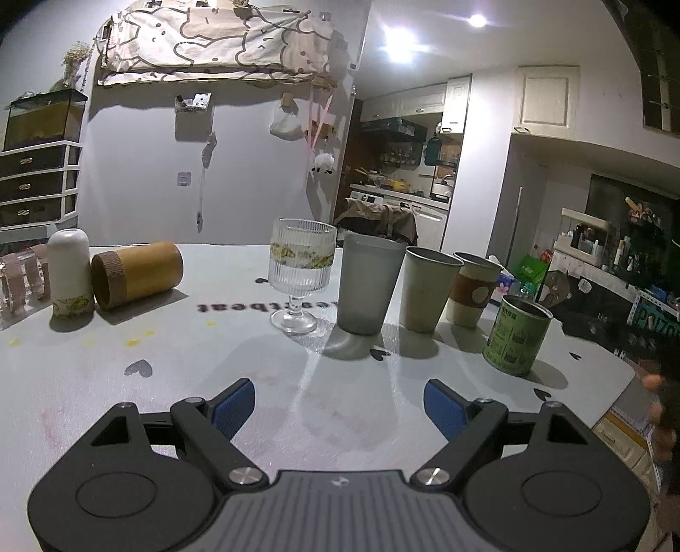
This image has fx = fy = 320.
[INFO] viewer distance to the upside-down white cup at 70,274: 269 mm
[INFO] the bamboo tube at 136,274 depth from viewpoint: 331 mm
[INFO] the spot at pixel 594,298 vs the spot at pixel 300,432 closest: the spot at pixel 300,432
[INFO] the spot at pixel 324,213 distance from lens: 1374 mm
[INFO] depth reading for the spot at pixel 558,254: 1441 mm
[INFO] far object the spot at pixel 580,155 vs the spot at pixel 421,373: the spot at pixel 580,155
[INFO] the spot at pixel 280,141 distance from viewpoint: 1155 mm
